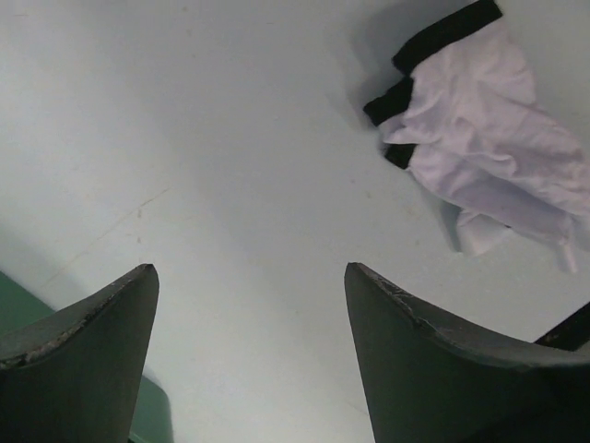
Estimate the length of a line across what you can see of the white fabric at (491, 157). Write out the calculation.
Actual span ≈ 16.5 cm
Edge pixels: (429, 57), (544, 242)
Span in pixels = √((544 − 429)² + (242 − 57)²) = 218 px
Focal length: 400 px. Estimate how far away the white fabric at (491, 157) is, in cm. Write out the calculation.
Depth = focal length × actual span ÷ span in pixels = 400 × 16.5 ÷ 218 = 30.3 cm
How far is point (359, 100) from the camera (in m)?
0.300
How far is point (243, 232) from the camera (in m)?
0.302
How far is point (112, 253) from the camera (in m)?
0.286
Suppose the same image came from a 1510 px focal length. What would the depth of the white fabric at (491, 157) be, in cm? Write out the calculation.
Depth = focal length × actual span ÷ span in pixels = 1510 × 16.5 ÷ 218 = 114.3 cm
